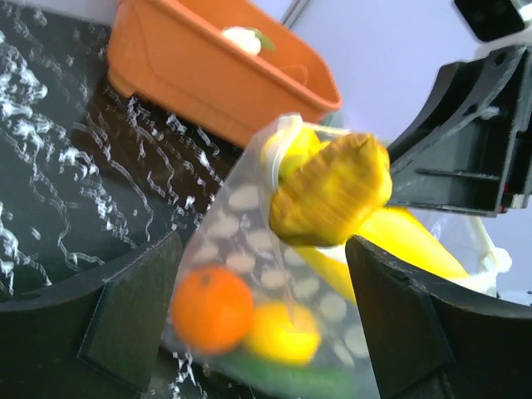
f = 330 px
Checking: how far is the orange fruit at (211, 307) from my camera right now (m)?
0.260m

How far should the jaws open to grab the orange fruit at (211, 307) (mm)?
70mm

